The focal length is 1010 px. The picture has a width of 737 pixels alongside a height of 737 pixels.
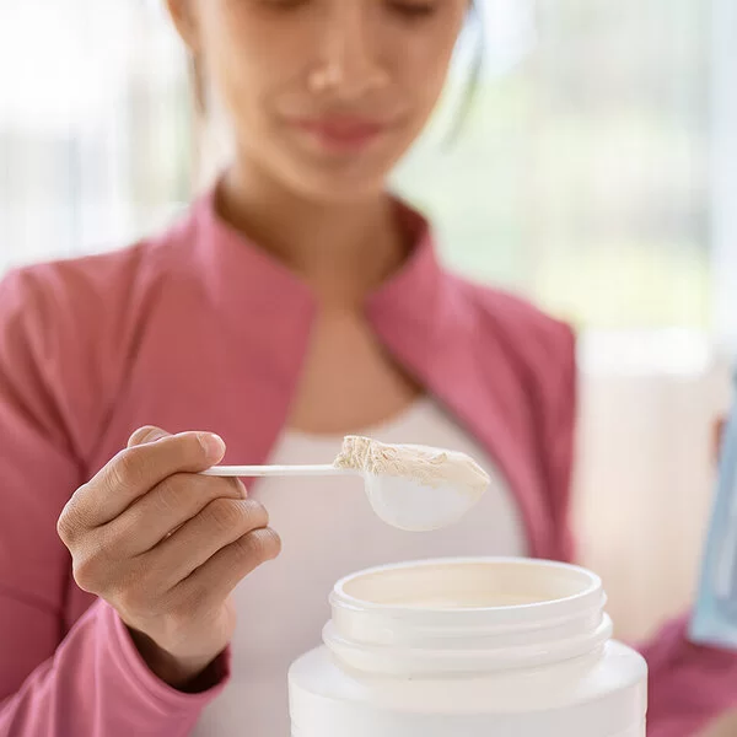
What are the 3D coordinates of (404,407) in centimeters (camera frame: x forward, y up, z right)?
(66, -3, 2)

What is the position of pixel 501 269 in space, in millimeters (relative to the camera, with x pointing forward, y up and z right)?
(2234, 219, 295)

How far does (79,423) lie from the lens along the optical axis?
0.55m

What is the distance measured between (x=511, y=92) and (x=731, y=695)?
5.80 feet

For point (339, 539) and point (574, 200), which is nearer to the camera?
point (339, 539)

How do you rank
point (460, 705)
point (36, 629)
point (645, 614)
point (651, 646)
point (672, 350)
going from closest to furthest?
point (460, 705) < point (36, 629) < point (651, 646) < point (645, 614) < point (672, 350)

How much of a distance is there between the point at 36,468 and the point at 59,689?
0.13 meters

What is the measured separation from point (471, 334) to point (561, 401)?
86mm

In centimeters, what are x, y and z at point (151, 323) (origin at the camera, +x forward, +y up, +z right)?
(60, 3, -13)

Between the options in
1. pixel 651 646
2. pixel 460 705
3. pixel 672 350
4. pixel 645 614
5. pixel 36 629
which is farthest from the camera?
pixel 672 350

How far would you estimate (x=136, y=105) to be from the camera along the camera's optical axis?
2.06 m

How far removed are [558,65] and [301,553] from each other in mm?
1743

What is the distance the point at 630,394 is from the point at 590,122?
1.88 ft

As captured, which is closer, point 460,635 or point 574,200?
point 460,635

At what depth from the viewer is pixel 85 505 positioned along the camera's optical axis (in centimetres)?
38

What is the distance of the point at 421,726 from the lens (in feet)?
1.16

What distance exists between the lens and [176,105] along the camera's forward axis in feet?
6.84

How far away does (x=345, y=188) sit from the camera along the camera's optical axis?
0.60 metres

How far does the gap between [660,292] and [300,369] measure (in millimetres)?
1613

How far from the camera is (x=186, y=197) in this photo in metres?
2.11

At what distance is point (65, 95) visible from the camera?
199cm

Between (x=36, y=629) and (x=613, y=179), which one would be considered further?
(x=613, y=179)

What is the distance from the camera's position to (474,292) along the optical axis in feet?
2.55
